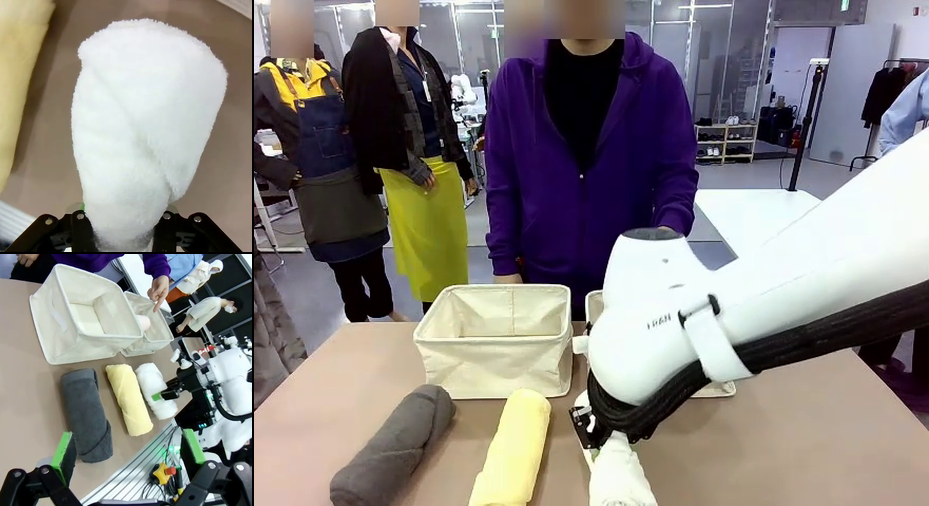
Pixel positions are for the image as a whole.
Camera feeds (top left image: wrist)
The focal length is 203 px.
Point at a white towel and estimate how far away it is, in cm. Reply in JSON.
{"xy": [143, 127], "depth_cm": 8.4}
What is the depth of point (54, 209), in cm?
23.9
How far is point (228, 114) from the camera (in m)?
0.171
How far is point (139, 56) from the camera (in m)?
0.079
